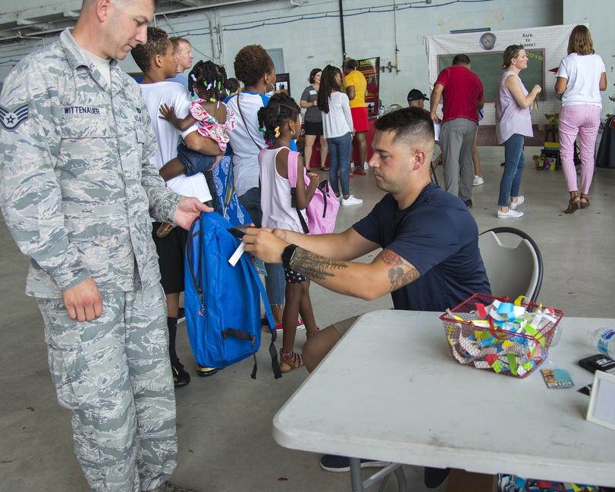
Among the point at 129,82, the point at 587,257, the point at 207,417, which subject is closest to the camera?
the point at 129,82

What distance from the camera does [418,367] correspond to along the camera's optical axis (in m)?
1.38

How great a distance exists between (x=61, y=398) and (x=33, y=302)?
9.92 ft

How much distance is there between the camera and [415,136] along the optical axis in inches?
75.3

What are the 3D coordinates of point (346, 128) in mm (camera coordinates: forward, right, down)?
(6666, 450, -1335)

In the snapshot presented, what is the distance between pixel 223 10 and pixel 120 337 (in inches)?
519

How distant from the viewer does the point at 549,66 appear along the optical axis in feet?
28.1

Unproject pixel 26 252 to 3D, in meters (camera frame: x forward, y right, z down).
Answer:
(1.55, -0.73, 0.02)

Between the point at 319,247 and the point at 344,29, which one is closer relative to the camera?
the point at 319,247

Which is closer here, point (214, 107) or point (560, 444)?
point (560, 444)

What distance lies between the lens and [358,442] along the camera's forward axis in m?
1.11

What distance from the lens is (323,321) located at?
3.64 meters

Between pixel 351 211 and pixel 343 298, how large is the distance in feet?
8.40

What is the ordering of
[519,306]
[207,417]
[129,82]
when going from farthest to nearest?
[207,417] > [129,82] > [519,306]

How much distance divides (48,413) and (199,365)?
739mm

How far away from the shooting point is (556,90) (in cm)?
536

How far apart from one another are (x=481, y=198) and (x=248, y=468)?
198 inches

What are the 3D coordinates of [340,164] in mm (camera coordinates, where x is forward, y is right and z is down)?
(6766, 387, -936)

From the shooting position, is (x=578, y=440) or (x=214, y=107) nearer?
(x=578, y=440)

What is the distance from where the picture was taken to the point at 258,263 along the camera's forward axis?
10.4ft

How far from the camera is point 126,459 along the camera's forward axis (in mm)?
1837

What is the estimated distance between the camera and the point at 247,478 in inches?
87.5

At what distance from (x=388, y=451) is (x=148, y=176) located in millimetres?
1355
